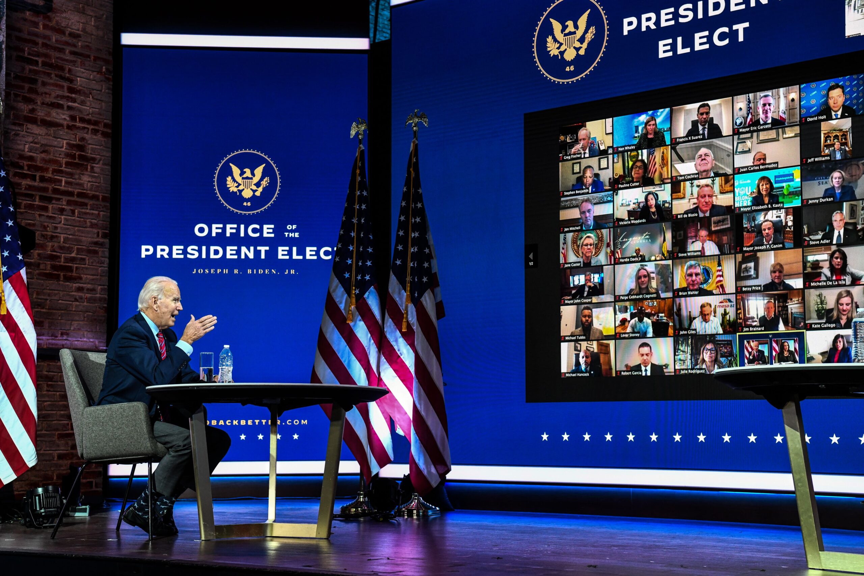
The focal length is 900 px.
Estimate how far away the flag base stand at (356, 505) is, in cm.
559.8
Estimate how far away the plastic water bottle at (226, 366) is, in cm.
445.3
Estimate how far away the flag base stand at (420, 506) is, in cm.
568.8
